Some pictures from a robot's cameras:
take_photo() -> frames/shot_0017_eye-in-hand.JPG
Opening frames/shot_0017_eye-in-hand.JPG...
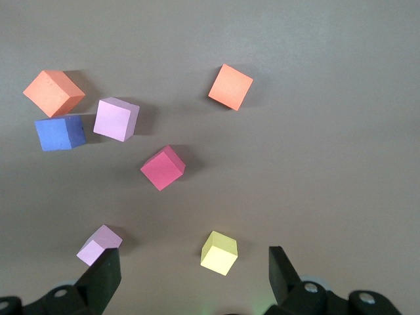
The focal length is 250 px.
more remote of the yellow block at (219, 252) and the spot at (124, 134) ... The yellow block at (219, 252)
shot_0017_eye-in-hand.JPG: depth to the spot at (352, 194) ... 56.8 cm
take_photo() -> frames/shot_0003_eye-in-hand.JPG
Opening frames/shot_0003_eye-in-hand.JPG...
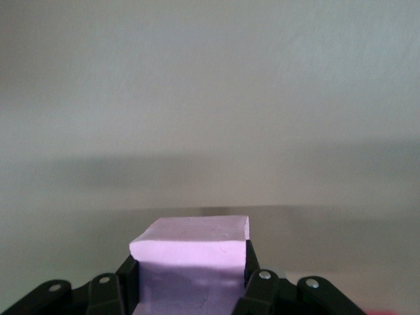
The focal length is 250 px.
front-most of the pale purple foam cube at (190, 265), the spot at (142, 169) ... The pale purple foam cube at (190, 265)
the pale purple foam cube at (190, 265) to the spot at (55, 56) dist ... 22.1 cm
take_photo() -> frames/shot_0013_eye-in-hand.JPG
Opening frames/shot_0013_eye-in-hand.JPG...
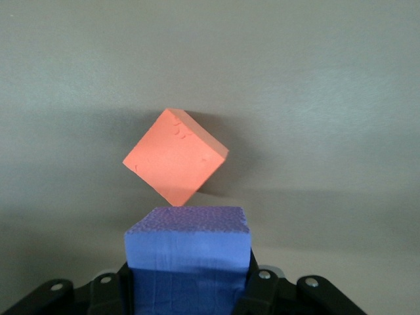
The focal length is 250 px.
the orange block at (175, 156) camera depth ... 20.5 cm
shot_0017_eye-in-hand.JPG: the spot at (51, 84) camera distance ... 45.0 cm
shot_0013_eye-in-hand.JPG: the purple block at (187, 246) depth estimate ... 11.7 cm
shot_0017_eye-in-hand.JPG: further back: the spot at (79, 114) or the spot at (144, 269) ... The spot at (144, 269)
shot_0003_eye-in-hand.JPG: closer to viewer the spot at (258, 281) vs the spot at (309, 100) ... The spot at (258, 281)
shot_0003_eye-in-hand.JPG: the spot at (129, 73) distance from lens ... 22.0 cm
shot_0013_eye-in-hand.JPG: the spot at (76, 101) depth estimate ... 26.9 cm
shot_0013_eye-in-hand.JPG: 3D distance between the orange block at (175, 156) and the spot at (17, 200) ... 22.6 cm
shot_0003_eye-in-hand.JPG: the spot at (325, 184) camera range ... 21.6 cm
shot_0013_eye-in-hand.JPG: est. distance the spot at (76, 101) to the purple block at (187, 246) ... 22.6 cm
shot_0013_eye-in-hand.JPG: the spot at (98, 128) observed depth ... 27.1 cm
